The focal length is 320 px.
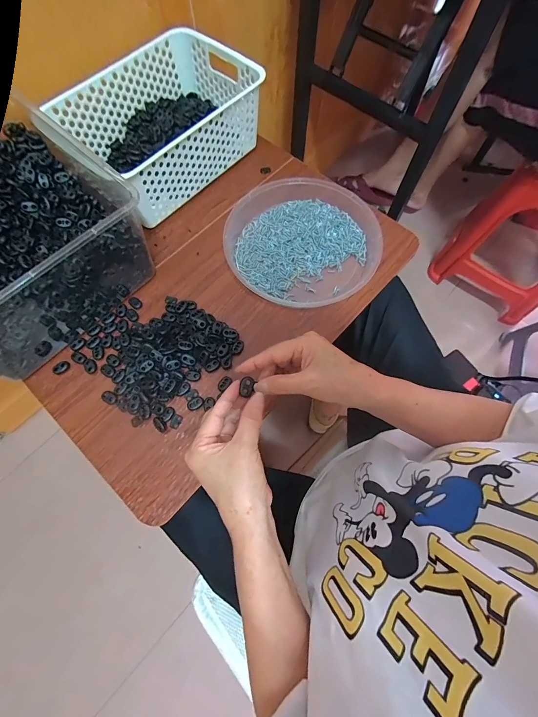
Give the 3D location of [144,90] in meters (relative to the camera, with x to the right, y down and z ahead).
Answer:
(-0.217, -0.468, 0.553)

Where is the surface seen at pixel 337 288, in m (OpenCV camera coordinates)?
(0.104, -0.106, 0.480)

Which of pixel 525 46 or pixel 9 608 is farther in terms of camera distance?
pixel 9 608

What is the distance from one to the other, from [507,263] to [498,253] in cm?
5.1

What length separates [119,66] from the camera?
506mm

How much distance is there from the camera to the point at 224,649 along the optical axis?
1.596ft

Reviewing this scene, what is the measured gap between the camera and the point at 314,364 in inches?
12.06

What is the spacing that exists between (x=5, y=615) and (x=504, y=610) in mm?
1247

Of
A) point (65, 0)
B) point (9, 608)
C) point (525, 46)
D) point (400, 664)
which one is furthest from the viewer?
point (9, 608)

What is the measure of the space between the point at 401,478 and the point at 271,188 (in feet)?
1.546

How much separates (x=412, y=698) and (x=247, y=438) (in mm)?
192

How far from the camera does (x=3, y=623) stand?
862mm

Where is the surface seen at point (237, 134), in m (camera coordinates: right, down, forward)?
(-0.053, -0.375, 0.528)

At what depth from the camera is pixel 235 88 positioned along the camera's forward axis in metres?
0.547

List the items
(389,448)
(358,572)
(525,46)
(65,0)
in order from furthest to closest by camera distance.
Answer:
1. (525,46)
2. (65,0)
3. (389,448)
4. (358,572)

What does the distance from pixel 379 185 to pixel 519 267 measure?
611 millimetres

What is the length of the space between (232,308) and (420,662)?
0.415 m

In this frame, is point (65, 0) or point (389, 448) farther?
point (65, 0)

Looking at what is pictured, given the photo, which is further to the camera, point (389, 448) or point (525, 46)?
point (525, 46)

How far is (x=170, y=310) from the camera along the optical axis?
468mm

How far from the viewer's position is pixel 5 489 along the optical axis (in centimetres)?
91.2

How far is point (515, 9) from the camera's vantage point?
0.590m

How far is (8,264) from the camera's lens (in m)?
0.435
